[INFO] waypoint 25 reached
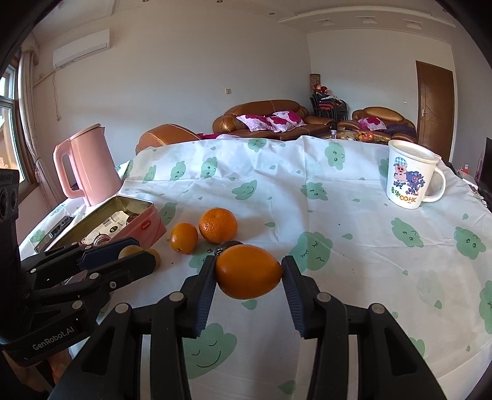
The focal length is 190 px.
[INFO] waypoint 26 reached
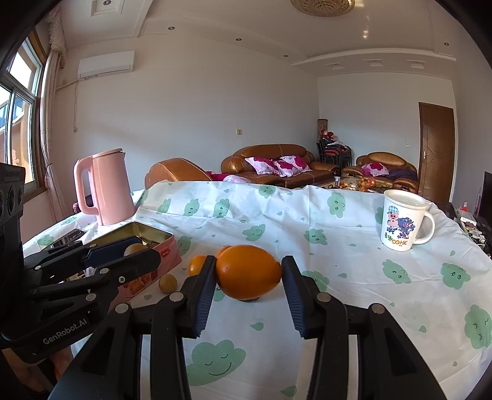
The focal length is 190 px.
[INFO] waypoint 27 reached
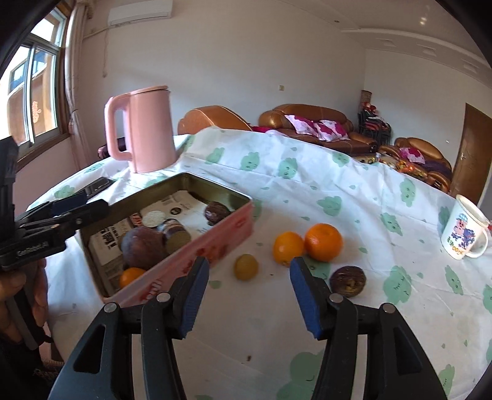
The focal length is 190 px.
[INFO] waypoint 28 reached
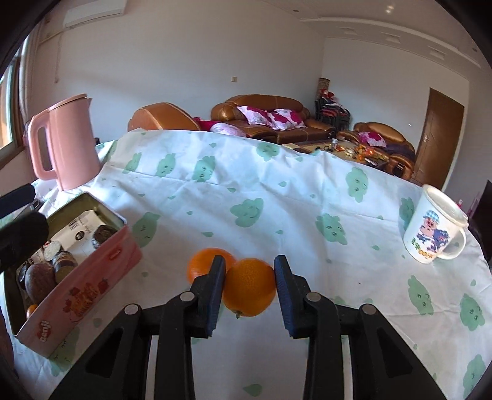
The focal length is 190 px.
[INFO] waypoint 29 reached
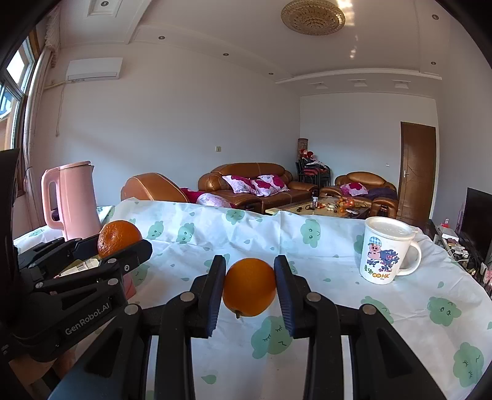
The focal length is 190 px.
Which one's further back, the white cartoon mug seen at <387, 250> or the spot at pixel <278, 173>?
The spot at pixel <278, 173>.
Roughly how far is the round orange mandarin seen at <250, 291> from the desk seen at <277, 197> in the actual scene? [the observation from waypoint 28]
Approx. 208 millimetres.
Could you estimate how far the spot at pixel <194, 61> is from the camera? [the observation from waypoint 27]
Approx. 1750 millimetres.
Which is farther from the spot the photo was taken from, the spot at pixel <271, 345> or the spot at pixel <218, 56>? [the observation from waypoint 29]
The spot at pixel <218, 56>.
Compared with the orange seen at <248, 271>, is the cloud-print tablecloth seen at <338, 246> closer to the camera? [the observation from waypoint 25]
No.
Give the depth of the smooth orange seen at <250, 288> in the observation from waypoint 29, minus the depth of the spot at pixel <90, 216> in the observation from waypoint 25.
-157 millimetres.
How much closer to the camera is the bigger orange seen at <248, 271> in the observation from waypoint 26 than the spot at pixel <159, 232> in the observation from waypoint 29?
342 millimetres.
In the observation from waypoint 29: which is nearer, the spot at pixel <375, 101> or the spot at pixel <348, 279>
The spot at pixel <348, 279>.
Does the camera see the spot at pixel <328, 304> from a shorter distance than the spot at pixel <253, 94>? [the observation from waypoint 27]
Yes.
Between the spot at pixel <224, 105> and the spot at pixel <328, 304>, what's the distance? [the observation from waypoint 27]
Approx. 2696 millimetres.
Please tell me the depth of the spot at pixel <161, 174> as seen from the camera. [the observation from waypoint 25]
Approx. 463 millimetres.
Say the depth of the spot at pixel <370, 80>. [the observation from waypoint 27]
Approx. 2951 millimetres.
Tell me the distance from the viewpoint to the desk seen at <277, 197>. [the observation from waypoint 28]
Approx. 294 millimetres.
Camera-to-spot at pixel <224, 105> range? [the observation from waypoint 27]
Approx. 2283 millimetres.
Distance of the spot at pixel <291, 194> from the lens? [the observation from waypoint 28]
Approx. 311 millimetres.
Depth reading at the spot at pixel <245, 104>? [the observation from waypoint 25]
Approx. 2671 millimetres.
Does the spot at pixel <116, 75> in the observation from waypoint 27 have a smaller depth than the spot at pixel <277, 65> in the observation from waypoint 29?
Yes.
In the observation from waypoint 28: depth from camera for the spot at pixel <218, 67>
Approx. 2122 millimetres.
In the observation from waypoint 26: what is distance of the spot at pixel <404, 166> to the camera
Approx. 2642 millimetres.
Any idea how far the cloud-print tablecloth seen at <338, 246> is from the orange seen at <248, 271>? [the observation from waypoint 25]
Approx. 142 millimetres.
